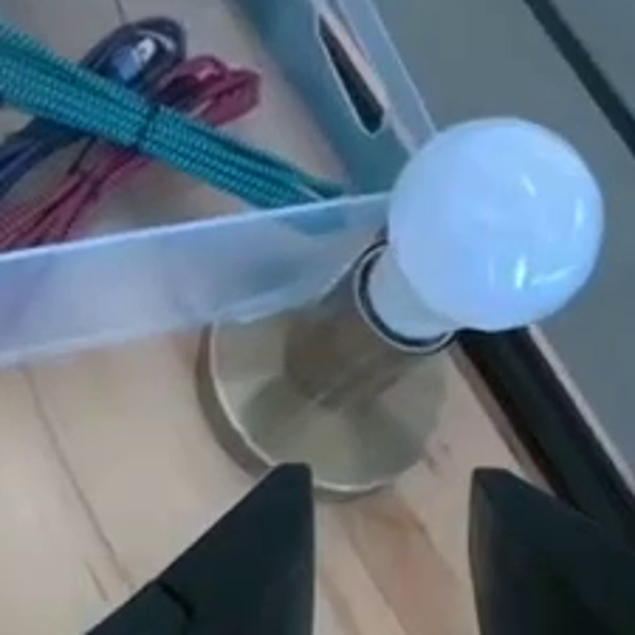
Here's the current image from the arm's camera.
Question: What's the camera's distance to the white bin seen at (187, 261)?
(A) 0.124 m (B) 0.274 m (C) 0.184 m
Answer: (B) 0.274 m

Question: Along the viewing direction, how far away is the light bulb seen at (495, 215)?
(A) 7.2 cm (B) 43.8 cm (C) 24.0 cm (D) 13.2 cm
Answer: (C) 24.0 cm

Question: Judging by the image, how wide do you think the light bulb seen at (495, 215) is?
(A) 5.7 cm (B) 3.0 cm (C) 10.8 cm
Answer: (A) 5.7 cm

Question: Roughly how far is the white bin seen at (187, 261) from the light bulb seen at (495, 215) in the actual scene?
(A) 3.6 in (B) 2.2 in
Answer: (A) 3.6 in

